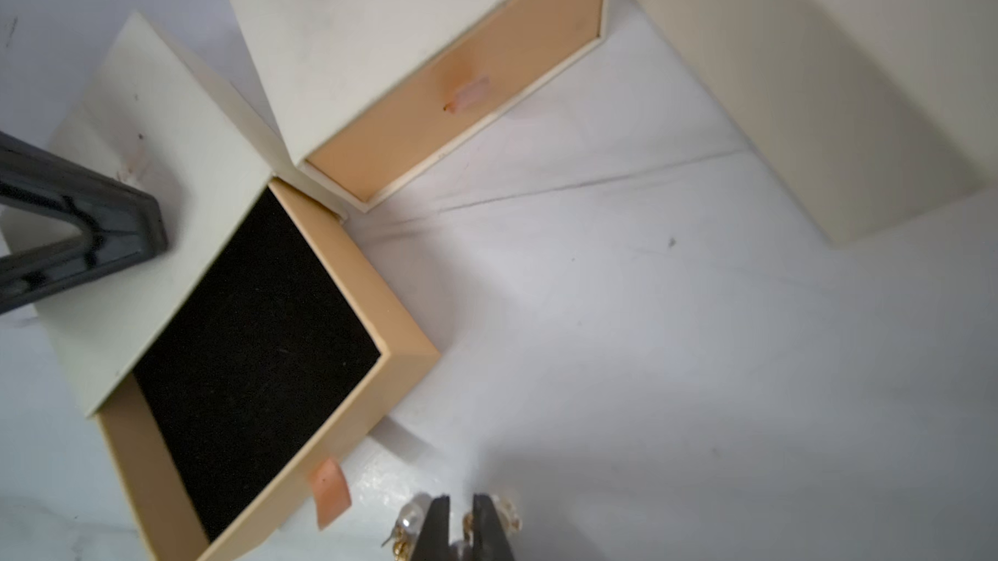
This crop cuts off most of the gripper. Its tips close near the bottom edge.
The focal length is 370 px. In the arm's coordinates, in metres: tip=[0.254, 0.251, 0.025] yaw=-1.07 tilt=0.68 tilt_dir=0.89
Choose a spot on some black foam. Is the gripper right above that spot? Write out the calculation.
Black foam: pixel (263, 353)
Going straight down, the gripper lands at: (476, 505)
Offset right in the picture: about -0.064 m
Offset up in the picture: about 0.041 m
Picture right, in the arm's axes = (cos(yaw), sin(yaw)) = (cos(-1.07), sin(-1.07)) = (0.480, -0.877)
Picture up, in the arm's axes = (-sin(yaw), cos(yaw)) = (0.877, 0.480)
Move = offset right * picture right + offset up * picture up = -0.064 * (0.480, -0.877) + 0.041 * (0.877, 0.480) = (0.005, 0.076) m
Goal = tip + move = (0.254, 0.251) + (0.005, 0.076) = (0.259, 0.327) m
Distance to move = sqrt(0.005^2 + 0.076^2) = 0.076 m
Lined up (within 0.02 m)? 0.076 >= 0.02, so no
